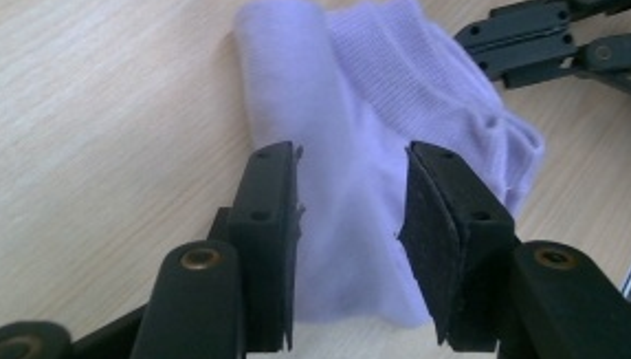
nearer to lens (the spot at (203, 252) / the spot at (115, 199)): the spot at (203, 252)
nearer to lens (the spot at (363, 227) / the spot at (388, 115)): the spot at (363, 227)
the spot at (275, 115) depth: 11 centimetres
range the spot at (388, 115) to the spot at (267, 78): 4 centimetres
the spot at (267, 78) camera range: 11 centimetres
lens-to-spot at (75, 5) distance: 12 centimetres
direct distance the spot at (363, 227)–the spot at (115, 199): 6 centimetres
